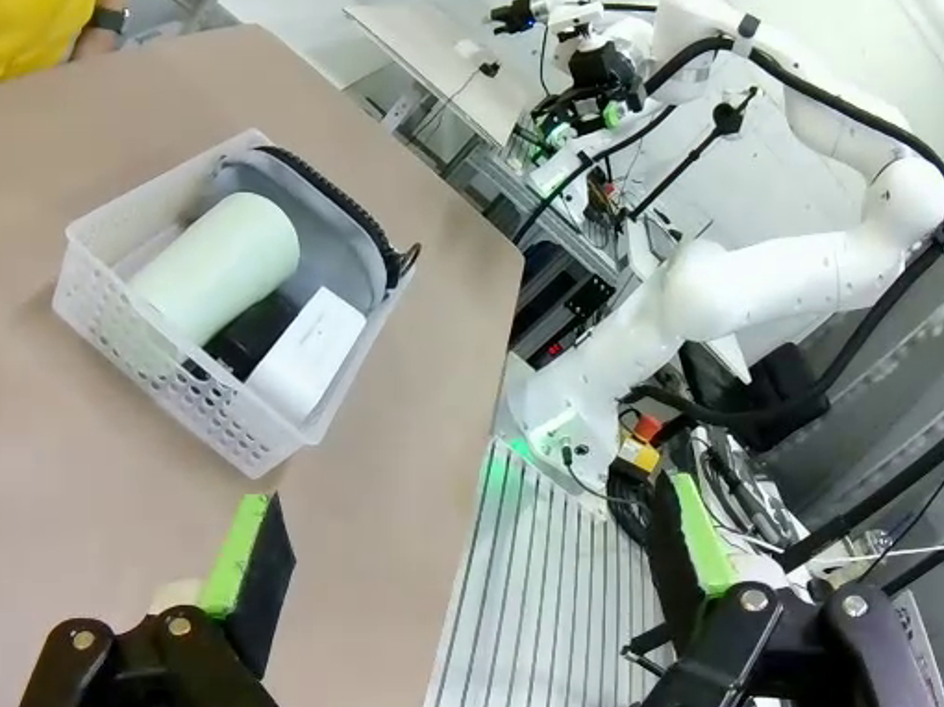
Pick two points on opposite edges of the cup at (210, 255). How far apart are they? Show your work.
True size ~ 7.4 cm
Edge pixels: (188, 230), (253, 303)
Size in pixels = sqrt((253 - 188)**2 + (303 - 230)**2) = 98 px
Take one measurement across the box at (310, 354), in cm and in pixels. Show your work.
True size ~ 4.8 cm
Edge pixels: (284, 333), (336, 374)
Size in pixels = sqrt((336 - 284)**2 + (374 - 333)**2) = 66 px
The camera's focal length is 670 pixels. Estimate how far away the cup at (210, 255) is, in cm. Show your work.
Distance = focal length * true size / size in pixels = 670 * 7.4 / 98 = 50.6 cm
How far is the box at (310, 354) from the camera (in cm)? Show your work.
Distance = focal length * true size / size in pixels = 670 * 4.8 / 66 = 48.7 cm
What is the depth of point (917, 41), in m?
2.53
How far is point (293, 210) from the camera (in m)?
0.57
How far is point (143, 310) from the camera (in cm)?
39.2
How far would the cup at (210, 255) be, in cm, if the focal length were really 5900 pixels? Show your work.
Distance = focal length * true size / size in pixels = 5900 * 7.4 / 98 = 445.5 cm
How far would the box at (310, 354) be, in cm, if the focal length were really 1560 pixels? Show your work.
Distance = focal length * true size / size in pixels = 1560 * 4.8 / 66 = 113.5 cm
